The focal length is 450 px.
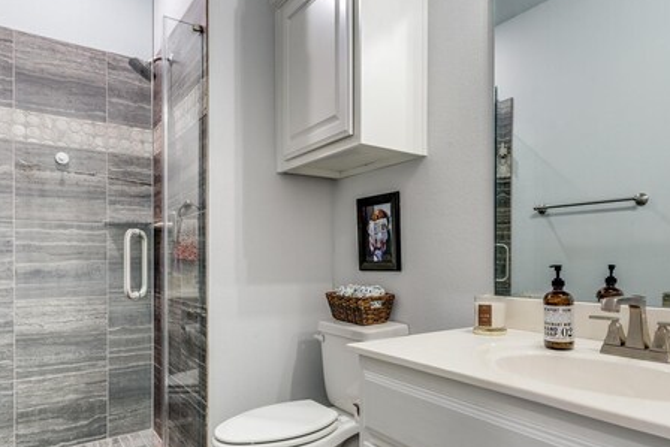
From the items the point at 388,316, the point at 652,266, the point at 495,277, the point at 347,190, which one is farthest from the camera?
the point at 347,190

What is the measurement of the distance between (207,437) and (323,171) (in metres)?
1.28

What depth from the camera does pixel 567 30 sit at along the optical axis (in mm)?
1322

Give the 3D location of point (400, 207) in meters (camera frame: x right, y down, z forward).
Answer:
(0.28, -0.06, 1.87)

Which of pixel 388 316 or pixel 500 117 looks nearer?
pixel 500 117

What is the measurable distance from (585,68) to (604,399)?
100cm

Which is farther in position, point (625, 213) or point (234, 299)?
point (234, 299)

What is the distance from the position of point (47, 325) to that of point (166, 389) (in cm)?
56

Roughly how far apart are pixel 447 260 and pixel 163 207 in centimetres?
130

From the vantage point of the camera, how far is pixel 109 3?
7.06 feet

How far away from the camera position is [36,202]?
202cm

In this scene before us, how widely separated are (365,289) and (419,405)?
0.94 metres

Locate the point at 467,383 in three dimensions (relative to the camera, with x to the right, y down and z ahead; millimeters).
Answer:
(259, 312, 831)

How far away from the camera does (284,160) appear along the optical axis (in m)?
2.10

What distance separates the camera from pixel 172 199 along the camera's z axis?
84.3 inches

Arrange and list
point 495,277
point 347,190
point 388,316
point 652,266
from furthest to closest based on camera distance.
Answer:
point 347,190
point 388,316
point 495,277
point 652,266

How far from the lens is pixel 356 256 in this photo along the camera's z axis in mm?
2124

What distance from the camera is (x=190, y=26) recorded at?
2175mm

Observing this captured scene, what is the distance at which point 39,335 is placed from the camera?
78.1 inches

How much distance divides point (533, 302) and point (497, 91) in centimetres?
70

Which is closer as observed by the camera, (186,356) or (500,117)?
(500,117)

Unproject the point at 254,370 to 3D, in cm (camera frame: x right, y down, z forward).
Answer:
(-35, 67, 202)

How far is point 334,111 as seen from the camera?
5.71ft
